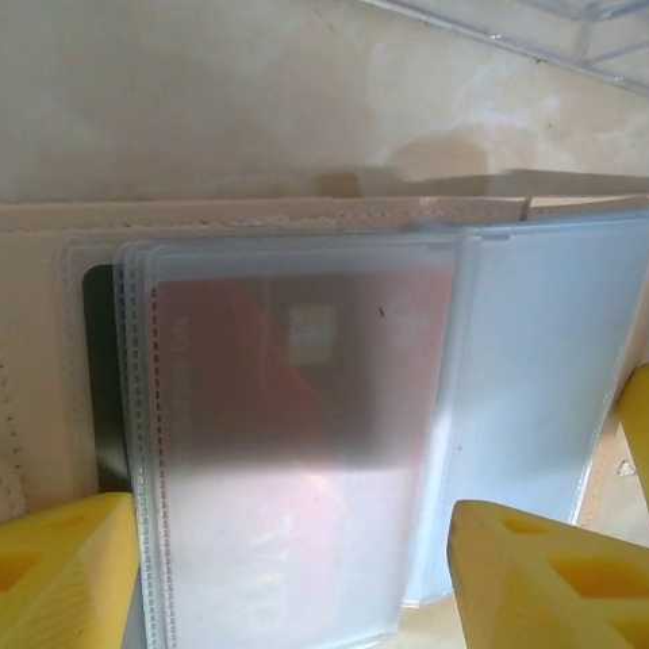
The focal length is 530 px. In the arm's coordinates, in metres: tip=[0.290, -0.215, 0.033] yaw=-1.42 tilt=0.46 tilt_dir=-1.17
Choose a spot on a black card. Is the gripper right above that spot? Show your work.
Black card: at (100, 379)
Spot straight below the gripper: (272, 490)
Offset right in the picture ≈ -0.028 m
Offset up in the picture ≈ 0.027 m
Picture right, in the arm's axes = (cos(yaw), sin(yaw)) = (cos(-1.42), sin(-1.42)) = (0.150, -0.989)
Picture up, in the arm's axes = (-sin(yaw), cos(yaw)) = (0.989, 0.150)
Move = offset right × picture right + offset up × picture up = -0.028 × (0.150, -0.989) + 0.027 × (0.989, 0.150) = (0.023, 0.032) m
Target = tip + move = (0.290, -0.215) + (0.023, 0.032) = (0.313, -0.183) m
Length of the move = √(0.023² + 0.032²) = 0.039 m
Lined up (within 0.02 m)? 0.039 ≥ 0.02, so no
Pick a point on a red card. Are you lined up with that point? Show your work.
Red card: at (300, 392)
Spot straight below the gripper: (272, 490)
Offset right in the picture ≈ 0.005 m
Offset up in the picture ≈ 0.020 m
Picture right, in the arm's axes = (cos(yaw), sin(yaw)) = (cos(-1.42), sin(-1.42)) = (0.150, -0.989)
Picture up, in the arm's axes = (-sin(yaw), cos(yaw)) = (0.989, 0.150)
Move = offset right × picture right + offset up × picture up = 0.005 × (0.150, -0.989) + 0.020 × (0.989, 0.150) = (0.021, -0.002) m
Target = tip + move = (0.290, -0.215) + (0.021, -0.002) = (0.311, -0.217) m
Length of the move = √(0.021² + (-0.002)²) = 0.021 m
Lined up (within 0.02 m)? 0.021 ≥ 0.02, so no
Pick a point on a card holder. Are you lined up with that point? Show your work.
Card holder: at (16, 337)
Spot straight below the gripper: (272, 490)
Offset right in the picture ≈ -0.039 m
Offset up in the picture ≈ 0.034 m
Picture right, in the arm's axes = (cos(yaw), sin(yaw)) = (cos(-1.42), sin(-1.42)) = (0.150, -0.989)
Picture up, in the arm's axes = (-sin(yaw), cos(yaw)) = (0.989, 0.150)
Move = offset right × picture right + offset up × picture up = -0.039 × (0.150, -0.989) + 0.034 × (0.989, 0.150) = (0.028, 0.044) m
Target = tip + move = (0.290, -0.215) + (0.028, 0.044) = (0.318, -0.171) m
Length of the move = √(0.028² + 0.044²) = 0.052 m
Lined up (within 0.02 m)? 0.052 ≥ 0.02, so no
